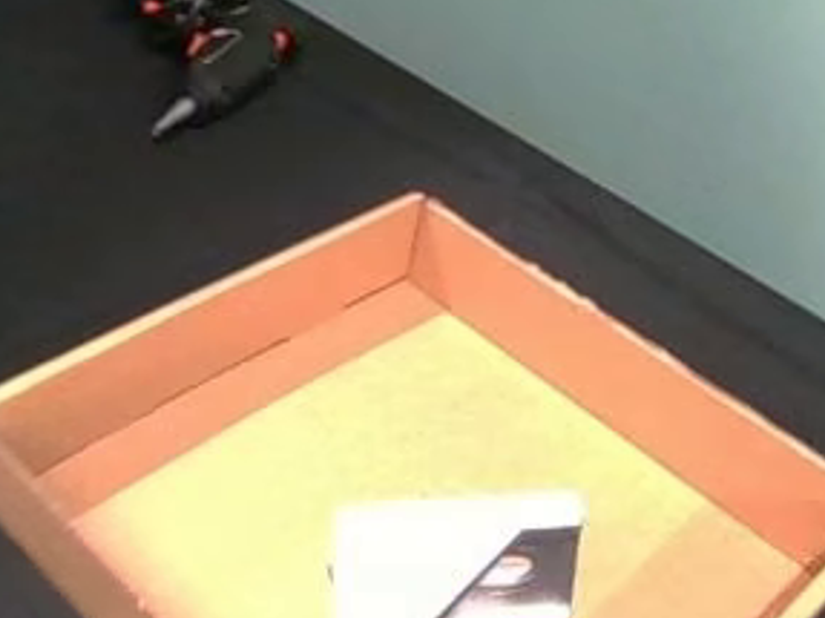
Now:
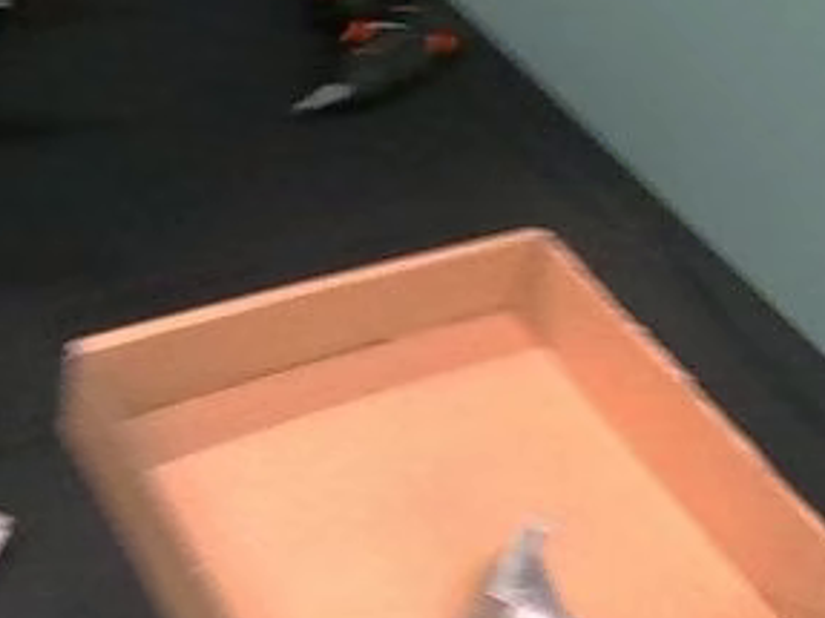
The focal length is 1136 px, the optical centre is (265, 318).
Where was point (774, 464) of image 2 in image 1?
[697, 372]
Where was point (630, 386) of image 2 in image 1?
[540, 326]
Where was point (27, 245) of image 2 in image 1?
out of view
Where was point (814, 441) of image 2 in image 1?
[730, 341]
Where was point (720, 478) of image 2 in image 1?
[648, 396]
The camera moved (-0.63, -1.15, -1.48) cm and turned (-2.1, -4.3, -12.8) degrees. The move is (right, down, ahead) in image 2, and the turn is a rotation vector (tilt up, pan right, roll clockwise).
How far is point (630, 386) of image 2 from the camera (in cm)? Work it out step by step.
In image 1: (540, 326)
Lens distortion: small
Without the rotation = (540, 326) rotated by (2.1, 4.3, 12.8) degrees = (627, 356)
Shift in y = 356 - 386 = -30 px
Pixels from centre = 356 - 318 = 38 px
Depth = (focal length * move down - pixels from centre * move ahead) / shift = (1136 * (-1.15) - 38 * (-1.48)) / (-30) = (-1306.4 - (-56.24)) / (-30) = -1250.16 / (-30) = 41.7 cm
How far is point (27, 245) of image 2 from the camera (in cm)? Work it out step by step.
In image 1: out of view, so can't triangulate
Estimated depth ~ 43.2 cm
